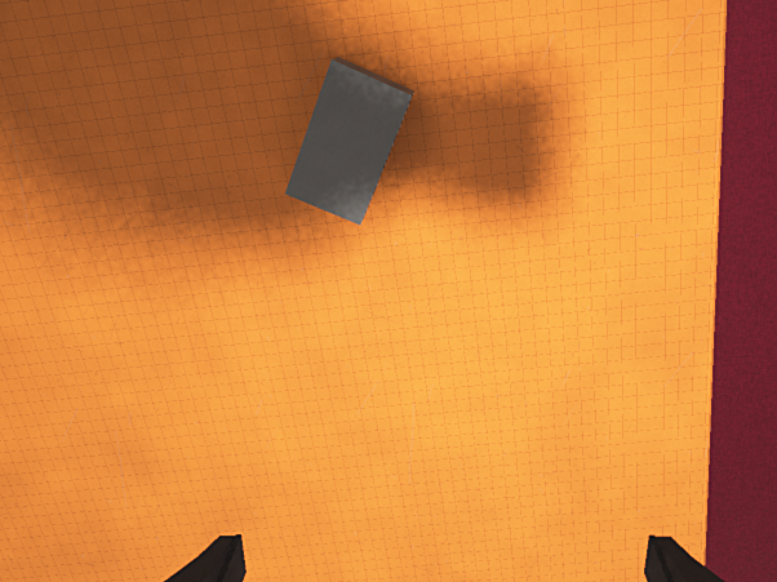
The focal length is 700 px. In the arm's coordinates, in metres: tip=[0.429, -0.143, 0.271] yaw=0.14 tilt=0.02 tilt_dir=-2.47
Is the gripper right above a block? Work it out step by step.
Block: at (349, 140)
Where the gripper would land: (454, 206)
Error right in the picture ≈ -0.054 m
Error up in the picture ≈ 0.040 m
Picture right, in the arm's axes = (cos(yaw), sin(yaw)) = (cos(0.14), sin(0.14)) = (0.990, 0.140)
Picture up, in the arm's axes = (-sin(yaw), cos(yaw)) = (-0.140, 0.990)
Move = error right * picture right + error up * picture up = -0.054 * (0.990, 0.140) + 0.040 * (-0.140, 0.990) = (-0.059, 0.032) m
Target = tip + move = (0.429, -0.143) + (-0.059, 0.032) = (0.370, -0.111) m
Length of the move = sqrt((-0.059)^2 + 0.032^2) = 0.067 m
Lined up (within 0.02 m)? 0.067 >= 0.02, so no
